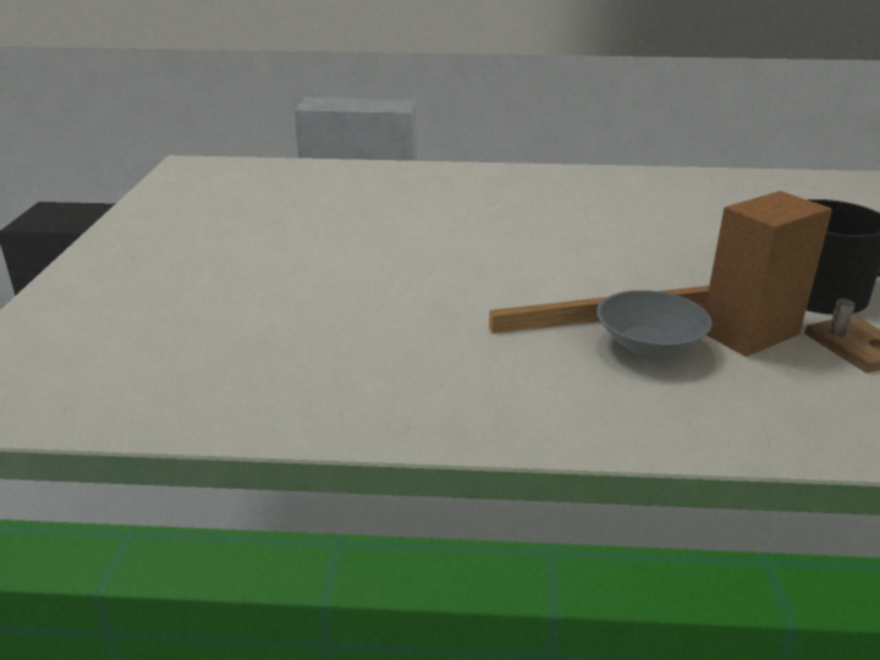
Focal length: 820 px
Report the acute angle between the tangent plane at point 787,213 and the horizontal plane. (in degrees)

0

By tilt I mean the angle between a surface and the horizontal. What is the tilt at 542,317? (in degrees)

89

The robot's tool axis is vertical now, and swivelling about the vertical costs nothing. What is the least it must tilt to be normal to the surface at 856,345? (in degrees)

0

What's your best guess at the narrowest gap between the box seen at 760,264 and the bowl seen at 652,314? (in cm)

1.1

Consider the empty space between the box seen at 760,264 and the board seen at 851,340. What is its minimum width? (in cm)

0.5

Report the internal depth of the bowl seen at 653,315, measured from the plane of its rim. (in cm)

2.4

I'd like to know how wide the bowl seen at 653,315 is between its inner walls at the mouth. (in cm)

9.1

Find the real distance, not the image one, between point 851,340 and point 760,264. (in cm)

12.5

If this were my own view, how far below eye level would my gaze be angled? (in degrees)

30

